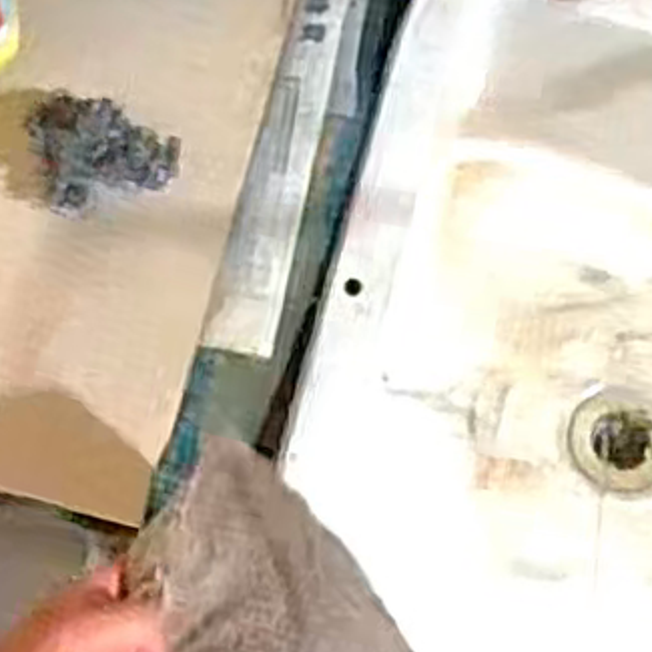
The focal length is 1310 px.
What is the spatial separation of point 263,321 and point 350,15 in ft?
0.592

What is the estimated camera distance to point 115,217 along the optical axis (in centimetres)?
64.6

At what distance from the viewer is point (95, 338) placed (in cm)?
63.4

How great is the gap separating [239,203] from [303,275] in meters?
0.053

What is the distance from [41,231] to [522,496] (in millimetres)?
397

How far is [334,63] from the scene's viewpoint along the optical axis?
0.707m

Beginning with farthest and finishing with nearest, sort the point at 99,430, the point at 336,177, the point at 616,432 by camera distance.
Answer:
the point at 616,432 > the point at 336,177 > the point at 99,430

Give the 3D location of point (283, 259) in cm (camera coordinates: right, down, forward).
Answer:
(-2.2, -3.4, 67.3)

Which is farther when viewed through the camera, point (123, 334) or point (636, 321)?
point (636, 321)

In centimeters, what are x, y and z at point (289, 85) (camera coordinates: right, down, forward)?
(-1.9, -12.5, 68.7)

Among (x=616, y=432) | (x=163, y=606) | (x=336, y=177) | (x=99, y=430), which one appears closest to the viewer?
(x=163, y=606)

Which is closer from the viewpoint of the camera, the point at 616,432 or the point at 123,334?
the point at 123,334

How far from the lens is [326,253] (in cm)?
71.6

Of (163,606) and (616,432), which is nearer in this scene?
(163,606)

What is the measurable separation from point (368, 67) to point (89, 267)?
20.0 centimetres

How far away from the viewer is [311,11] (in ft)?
2.304

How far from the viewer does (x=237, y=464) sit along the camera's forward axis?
0.528m

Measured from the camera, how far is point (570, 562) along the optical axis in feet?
2.880

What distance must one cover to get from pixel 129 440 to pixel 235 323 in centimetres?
8.1

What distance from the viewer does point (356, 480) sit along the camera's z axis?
2.853 ft

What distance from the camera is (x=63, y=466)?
2.090ft

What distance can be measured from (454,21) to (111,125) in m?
0.240

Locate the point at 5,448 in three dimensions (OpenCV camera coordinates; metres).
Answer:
(-0.160, 0.061, 0.639)
